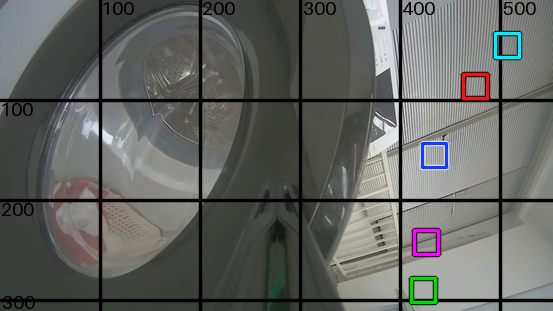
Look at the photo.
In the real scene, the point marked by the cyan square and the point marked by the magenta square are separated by 7.2 feet, point to point.
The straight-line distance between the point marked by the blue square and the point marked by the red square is 2.0 feet.
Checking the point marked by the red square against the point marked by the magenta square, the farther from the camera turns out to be the point marked by the magenta square.
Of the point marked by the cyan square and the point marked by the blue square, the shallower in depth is the point marked by the cyan square.
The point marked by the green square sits 7.4 feet from the camera.
